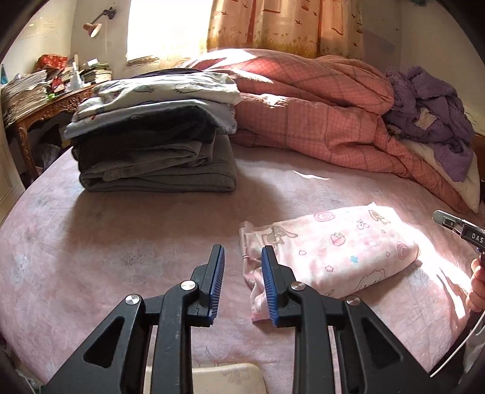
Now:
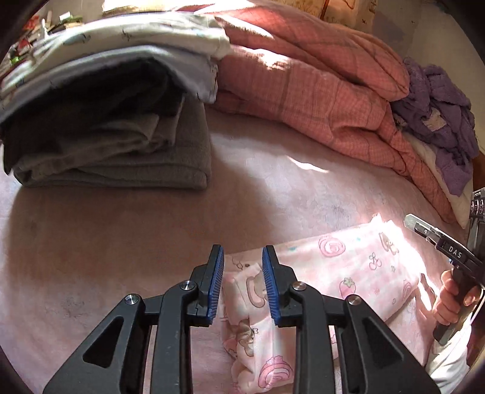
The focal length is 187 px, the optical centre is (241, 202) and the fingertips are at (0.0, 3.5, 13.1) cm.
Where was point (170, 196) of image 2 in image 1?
[209, 195]
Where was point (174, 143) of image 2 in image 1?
[212, 160]
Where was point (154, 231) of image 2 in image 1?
[198, 214]
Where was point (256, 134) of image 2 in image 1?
[269, 158]
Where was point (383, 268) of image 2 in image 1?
[372, 230]
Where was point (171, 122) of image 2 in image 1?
[209, 147]
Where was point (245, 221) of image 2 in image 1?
[262, 209]
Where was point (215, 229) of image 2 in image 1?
[241, 214]
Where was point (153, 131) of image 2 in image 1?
[199, 151]
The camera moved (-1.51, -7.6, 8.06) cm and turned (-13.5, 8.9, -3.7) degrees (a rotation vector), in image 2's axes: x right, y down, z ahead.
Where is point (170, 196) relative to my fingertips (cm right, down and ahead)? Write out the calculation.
Match in image 1: (209, 195)
Lens distortion: small
With the camera's turn undone = (209, 195) rotated by (13.5, -8.9, 3.7) degrees = (178, 145)
Parallax in y = 145 - 196 = -51 px
Pixels from centre = 145 - 202 = -57 px
Depth = (focal length × move down - pixels from centre × move ahead) / parallax = (187 × (-7.6) - (-57) × 8.06) / (-51) = (-1421.2 - (-459.42)) / (-51) = -961.78 / (-51) = 18.9 cm
Right of the camera ≈ -7.6 cm
Down from the camera ≈ -0.6 cm
Offset = (right, down, depth) - fingertips = (-7.6, -0.6, 18.9) - (0.0, 3.5, 13.1) = (-7.6, -4.1, 5.8) cm
Between the fingers? no
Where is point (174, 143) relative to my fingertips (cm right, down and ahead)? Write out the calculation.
Match in image 1: (212, 160)
Lens distortion: too large to triangulate
Depth by eye ≈ 17.8 cm
Right of the camera ≈ -7.0 cm
Down from the camera ≈ -6.1 cm
Offset = (right, down, depth) - fingertips = (-7.0, -6.1, 17.8) - (0.0, 3.5, 13.1) = (-7.0, -9.6, 4.7) cm
Between the fingers? no
